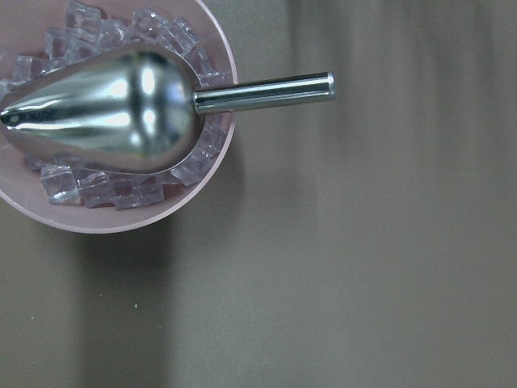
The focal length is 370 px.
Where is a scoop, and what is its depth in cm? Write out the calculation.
Pixel: (123, 111)
Edge pixels: (146, 44), (186, 156)
Size in pixels = sqrt((186 - 146)^2 + (156 - 44)^2) = 119 px
Real size ≈ 8.2 cm
Depth = focal length * real size / size in pixels = 370 * 8.2 / 119 = 25.5 cm
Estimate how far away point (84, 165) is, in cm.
28.6
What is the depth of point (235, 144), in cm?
36.4
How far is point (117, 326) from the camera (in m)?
0.359
